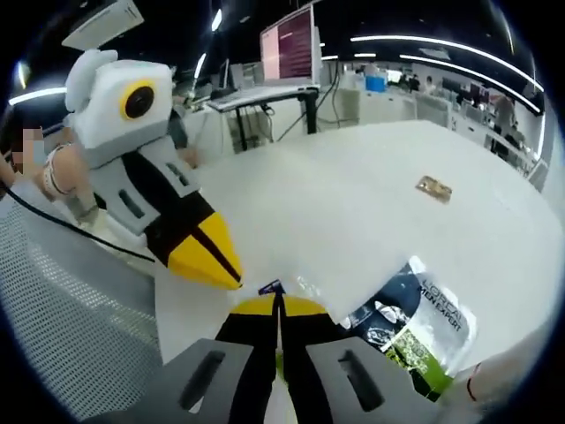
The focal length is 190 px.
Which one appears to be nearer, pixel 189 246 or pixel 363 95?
pixel 189 246

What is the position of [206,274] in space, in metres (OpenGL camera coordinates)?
(-0.044, -0.037, -0.103)

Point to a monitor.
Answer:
(287, 40)

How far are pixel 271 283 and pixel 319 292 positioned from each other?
43 mm

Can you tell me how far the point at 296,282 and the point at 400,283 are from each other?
0.096m

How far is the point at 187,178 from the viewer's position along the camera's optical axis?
0.130 m

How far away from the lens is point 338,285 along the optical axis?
0.149 meters

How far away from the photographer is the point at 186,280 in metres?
0.169

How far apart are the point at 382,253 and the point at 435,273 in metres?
0.065

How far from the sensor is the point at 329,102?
2933mm

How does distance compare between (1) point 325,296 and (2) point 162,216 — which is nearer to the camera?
(2) point 162,216

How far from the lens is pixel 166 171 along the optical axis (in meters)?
0.120

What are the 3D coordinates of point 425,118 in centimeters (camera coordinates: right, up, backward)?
(141.8, 91.9, -124.3)

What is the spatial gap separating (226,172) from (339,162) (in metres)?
0.214

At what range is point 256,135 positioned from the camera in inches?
70.84

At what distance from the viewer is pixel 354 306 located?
13.1 centimetres

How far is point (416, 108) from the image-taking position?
4.227 ft

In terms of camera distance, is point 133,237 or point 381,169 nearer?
point 133,237
